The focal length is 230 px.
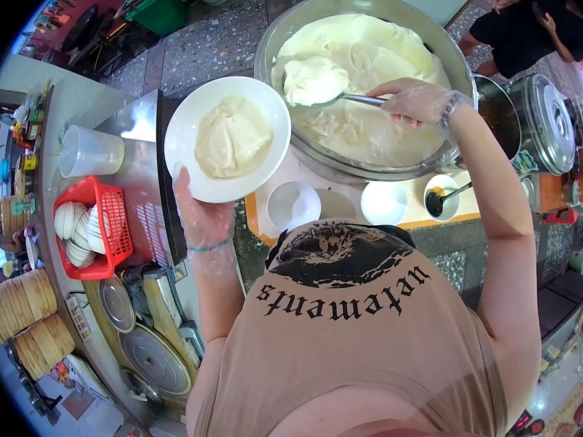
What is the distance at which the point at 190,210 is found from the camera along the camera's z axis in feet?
0.85

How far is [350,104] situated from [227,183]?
0.908 ft

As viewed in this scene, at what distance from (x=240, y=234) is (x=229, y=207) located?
1179 millimetres

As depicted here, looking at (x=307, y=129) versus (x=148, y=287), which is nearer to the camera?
(x=307, y=129)

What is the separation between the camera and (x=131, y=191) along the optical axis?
722mm

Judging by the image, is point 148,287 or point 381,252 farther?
point 148,287

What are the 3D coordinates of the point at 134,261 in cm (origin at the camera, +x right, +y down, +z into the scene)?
(-66.6, 17.5, 75.9)

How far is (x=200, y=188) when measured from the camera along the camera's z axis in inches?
11.92

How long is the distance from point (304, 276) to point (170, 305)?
671mm

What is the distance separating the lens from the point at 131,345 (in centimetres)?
68.8

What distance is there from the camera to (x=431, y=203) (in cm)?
70.6

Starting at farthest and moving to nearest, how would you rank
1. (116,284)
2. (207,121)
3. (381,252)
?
(116,284) → (207,121) → (381,252)

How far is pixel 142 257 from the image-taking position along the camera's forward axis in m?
0.75

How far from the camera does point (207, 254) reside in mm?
277

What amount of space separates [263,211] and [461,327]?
73.0 centimetres

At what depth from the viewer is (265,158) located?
0.954 ft

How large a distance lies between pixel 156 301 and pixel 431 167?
89.5 centimetres

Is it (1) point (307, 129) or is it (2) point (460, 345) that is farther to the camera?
(1) point (307, 129)

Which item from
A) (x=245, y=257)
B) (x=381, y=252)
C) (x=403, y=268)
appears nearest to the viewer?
(x=403, y=268)

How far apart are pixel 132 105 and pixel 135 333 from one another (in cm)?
94.8

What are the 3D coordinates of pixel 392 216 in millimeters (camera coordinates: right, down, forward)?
(354, -10, 736)

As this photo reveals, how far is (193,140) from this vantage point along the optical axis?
295mm

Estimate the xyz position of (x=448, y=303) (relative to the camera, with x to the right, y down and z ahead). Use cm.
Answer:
(16.0, 8.8, 17.7)
